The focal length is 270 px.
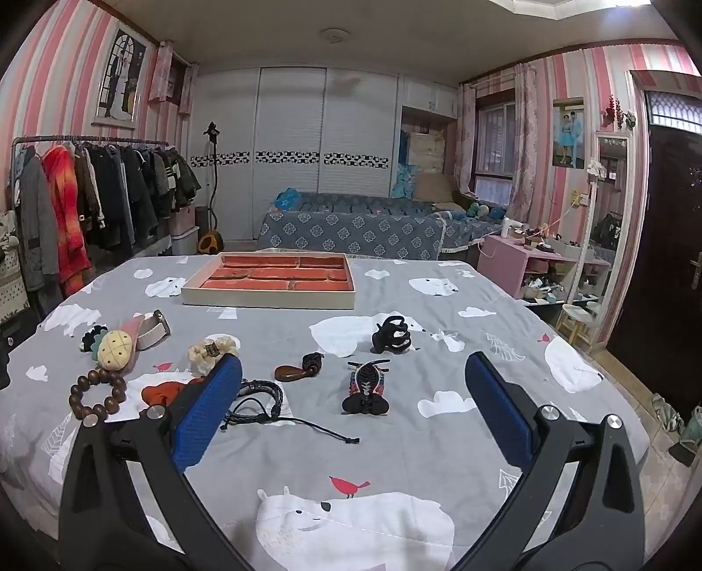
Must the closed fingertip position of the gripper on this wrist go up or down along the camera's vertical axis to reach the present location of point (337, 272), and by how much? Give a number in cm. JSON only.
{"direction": "up", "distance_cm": 5.3}

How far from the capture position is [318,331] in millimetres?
412

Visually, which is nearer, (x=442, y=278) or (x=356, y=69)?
(x=442, y=278)

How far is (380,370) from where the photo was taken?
0.995 ft

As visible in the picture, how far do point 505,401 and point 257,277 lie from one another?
0.58 m

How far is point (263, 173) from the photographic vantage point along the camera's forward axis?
11.137 feet

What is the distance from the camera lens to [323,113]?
3.19 meters

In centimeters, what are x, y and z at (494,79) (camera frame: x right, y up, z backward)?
(181.0, 251.2, -235.4)

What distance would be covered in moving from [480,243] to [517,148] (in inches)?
47.51

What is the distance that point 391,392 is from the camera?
291 millimetres

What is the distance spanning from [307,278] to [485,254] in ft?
5.83

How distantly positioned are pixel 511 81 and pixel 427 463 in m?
3.55

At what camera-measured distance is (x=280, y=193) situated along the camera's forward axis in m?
3.35

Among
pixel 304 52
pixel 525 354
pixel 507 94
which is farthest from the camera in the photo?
pixel 304 52

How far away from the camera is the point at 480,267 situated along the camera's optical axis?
2.01 meters

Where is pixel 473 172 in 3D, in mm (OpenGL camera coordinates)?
(1731, 1498, -3329)

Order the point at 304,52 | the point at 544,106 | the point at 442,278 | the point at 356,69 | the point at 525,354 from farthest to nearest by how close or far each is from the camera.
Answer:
the point at 356,69, the point at 304,52, the point at 544,106, the point at 442,278, the point at 525,354

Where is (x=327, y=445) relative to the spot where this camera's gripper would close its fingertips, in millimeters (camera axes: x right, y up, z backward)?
(-22, -118, -89)

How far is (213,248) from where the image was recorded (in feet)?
10.09

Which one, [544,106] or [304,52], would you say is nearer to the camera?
[544,106]

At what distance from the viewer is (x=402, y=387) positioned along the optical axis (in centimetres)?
29.8

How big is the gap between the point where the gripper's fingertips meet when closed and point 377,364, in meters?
0.23

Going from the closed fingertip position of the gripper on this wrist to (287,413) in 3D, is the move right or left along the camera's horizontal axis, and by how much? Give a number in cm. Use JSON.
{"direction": "left", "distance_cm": 6.7}

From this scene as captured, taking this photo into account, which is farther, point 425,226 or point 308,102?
point 308,102

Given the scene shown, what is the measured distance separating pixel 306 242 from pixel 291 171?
2135mm

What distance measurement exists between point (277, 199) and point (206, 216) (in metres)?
1.04

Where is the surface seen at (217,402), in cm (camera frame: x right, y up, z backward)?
(-4.8, -4.5, -8.3)
